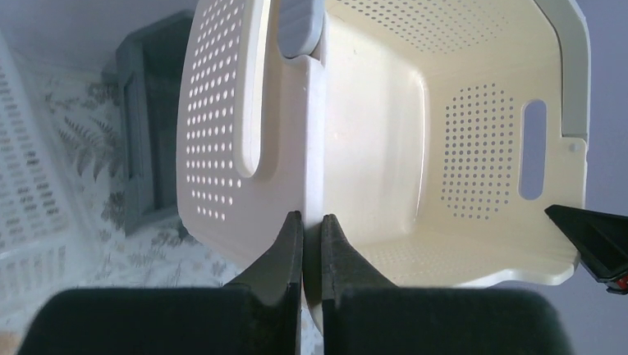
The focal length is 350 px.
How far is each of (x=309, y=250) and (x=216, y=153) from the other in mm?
136

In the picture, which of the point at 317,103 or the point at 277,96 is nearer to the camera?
the point at 317,103

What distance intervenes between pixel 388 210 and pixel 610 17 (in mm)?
565

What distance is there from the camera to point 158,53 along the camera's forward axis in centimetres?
53.6

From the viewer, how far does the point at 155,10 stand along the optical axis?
0.482m

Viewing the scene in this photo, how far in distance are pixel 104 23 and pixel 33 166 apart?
0.753ft

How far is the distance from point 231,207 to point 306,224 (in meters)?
0.081

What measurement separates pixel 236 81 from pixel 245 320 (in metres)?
0.163

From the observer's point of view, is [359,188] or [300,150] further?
[359,188]

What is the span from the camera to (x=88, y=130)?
1.685ft

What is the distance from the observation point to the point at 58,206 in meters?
0.369

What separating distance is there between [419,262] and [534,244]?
0.444ft

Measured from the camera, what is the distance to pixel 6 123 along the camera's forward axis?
0.368 metres

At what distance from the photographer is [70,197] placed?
1.250 feet

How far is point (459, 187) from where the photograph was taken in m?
0.434

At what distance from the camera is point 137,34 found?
50.9 cm

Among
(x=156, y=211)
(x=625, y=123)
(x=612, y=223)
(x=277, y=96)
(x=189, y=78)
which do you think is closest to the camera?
(x=277, y=96)

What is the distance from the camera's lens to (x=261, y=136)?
17.3 centimetres

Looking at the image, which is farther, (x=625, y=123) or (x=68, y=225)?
(x=625, y=123)

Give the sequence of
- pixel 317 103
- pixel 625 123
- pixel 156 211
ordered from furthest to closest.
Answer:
pixel 625 123 → pixel 156 211 → pixel 317 103

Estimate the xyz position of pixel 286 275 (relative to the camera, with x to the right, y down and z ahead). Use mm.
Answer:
(-6, 23, 84)

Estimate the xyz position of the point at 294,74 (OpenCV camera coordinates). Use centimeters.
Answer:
(-0.8, -4.3, 14.8)

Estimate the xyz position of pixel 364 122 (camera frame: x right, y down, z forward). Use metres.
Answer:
(0.054, -0.059, 0.376)
